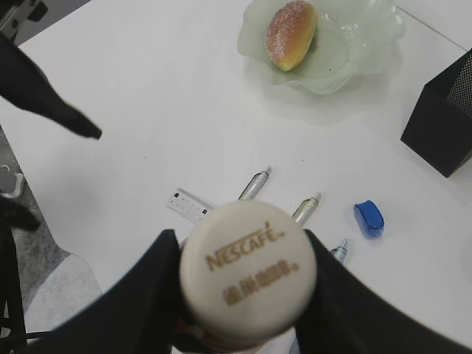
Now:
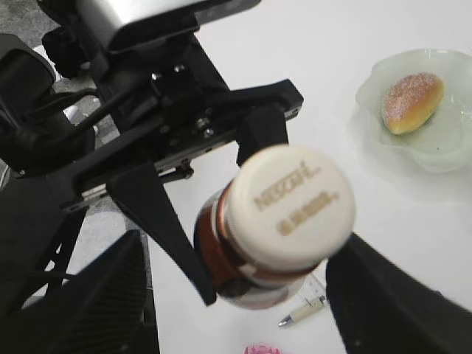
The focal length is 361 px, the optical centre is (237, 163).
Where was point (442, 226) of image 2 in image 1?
[353, 139]
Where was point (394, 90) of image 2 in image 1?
[270, 29]
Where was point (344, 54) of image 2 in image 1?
[217, 11]
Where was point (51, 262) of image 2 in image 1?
[6, 329]
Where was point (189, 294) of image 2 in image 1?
hidden
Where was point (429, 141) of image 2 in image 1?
[319, 65]
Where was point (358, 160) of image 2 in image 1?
[262, 108]
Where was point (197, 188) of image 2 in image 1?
[119, 197]
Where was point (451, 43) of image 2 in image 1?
out of view
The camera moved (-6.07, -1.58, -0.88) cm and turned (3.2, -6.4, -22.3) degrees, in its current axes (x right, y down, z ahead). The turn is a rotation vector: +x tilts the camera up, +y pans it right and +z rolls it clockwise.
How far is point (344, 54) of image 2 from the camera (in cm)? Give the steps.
Match in image 1: (217, 11)
Lens distortion: small
With the camera's turn undone = (217, 11) rotated by (-3.2, 6.4, 22.3) degrees = (311, 44)
Parallax in x = 311 - 344 = -33 px
Pixels from centre = 311 - 237 = 74 px
Depth = (focal length · move right - pixels from centre · move ahead) / parallax = (361 · (-6.07) - 74 · (-0.88)) / (-33) = (-2191.27 - (-65.12)) / (-33) = -2126.15 / (-33) = 64.4 cm
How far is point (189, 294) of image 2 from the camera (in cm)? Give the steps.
Match in image 1: hidden, so can't triangulate
Estimated depth ≈ 44.5 cm
